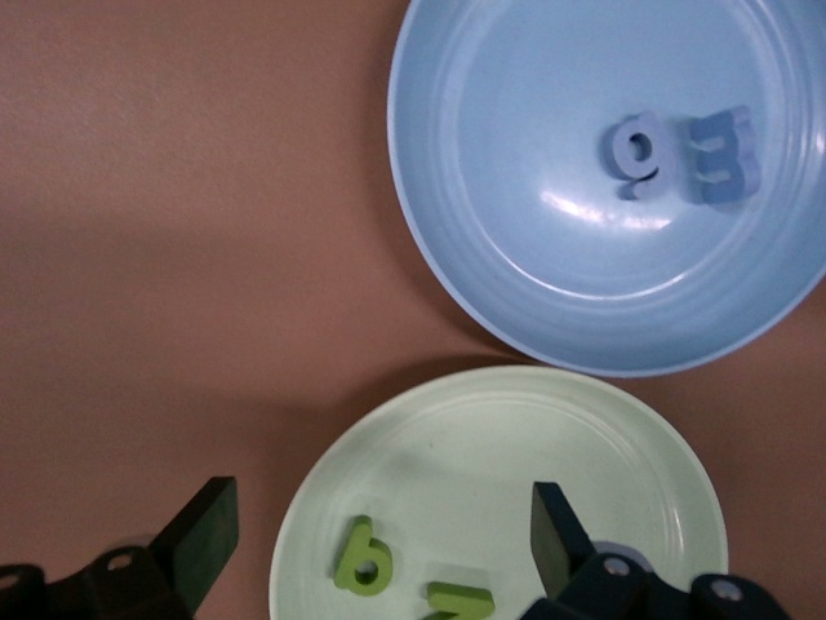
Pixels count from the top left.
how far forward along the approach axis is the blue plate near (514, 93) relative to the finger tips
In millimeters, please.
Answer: Approximately 56 millimeters.
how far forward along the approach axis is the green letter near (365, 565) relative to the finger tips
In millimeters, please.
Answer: Approximately 59 millimeters.
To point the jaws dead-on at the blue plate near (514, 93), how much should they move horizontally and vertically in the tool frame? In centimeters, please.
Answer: To center the blue plate near (514, 93) on the tool axis, the gripper moves 5.1 centimeters to the right and 15.0 centimeters up.
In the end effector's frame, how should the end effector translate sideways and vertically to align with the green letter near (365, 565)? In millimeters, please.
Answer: Shift 13 millimeters to the left and 57 millimeters down.
